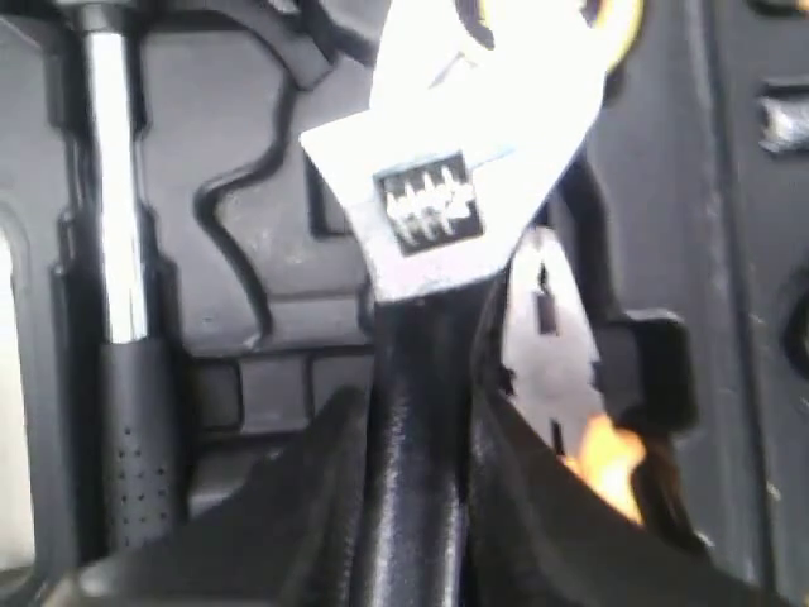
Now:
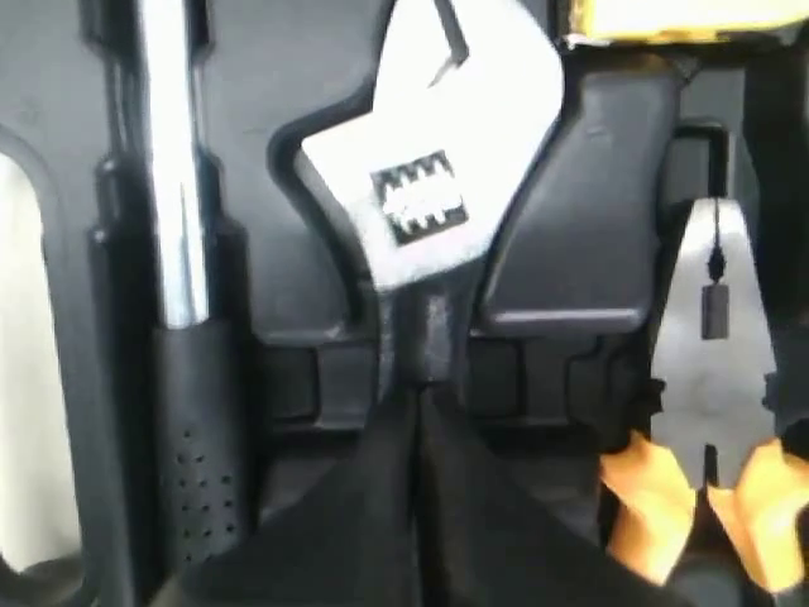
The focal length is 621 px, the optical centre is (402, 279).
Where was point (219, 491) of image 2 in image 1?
[154, 481]
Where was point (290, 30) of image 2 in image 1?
[210, 113]
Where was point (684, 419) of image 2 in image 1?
[533, 400]
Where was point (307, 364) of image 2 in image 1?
[232, 377]
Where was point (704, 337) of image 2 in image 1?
[541, 334]
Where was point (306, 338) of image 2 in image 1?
[226, 348]
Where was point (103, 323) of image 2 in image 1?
[59, 341]
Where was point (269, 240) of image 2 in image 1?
[196, 272]
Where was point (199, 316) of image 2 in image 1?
[138, 334]
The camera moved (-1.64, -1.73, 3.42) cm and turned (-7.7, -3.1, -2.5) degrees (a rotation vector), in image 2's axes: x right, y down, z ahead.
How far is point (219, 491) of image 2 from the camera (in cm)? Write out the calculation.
Match in image 1: (154, 481)
Lens distortion: small
Corrected for the turn = (154, 481) rotated by (7.7, 3.1, 2.5) degrees = (193, 379)
Disparity in y = 379 - 491 = -112 px
Pixels from centre = 379 - 279 = 100 px
Depth = (focal length * move down - pixels from centre * move ahead) / disparity = (621 * (-1.73) - 100 * 3.42) / (-112) = (-1074.33 - 342) / (-112) = -1416.33 / (-112) = 12.6 cm
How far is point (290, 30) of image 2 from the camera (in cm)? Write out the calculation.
Match in image 1: (210, 113)
Lens distortion: small
Corrected for the turn = (210, 113) rotated by (7.7, 3.1, 2.5) degrees = (248, 15)
Disparity in x = 248 - 290 = -42 px
Pixels from centre = 248 - 402 = -154 px
Depth = (focal length * move right - pixels from centre * move ahead) / disparity = (621 * (-1.64) - (-154) * 3.42) / (-42) = (-1018.44 - (-526.68)) / (-42) = -491.76 / (-42) = 11.7 cm
